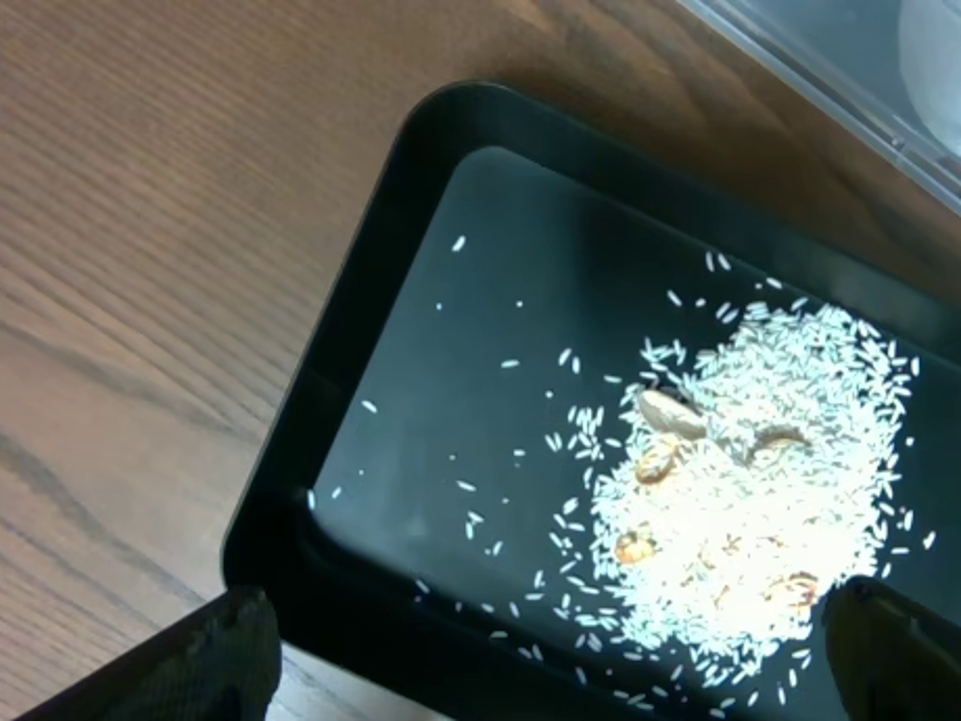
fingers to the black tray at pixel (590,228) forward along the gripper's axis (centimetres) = 17
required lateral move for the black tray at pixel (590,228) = right
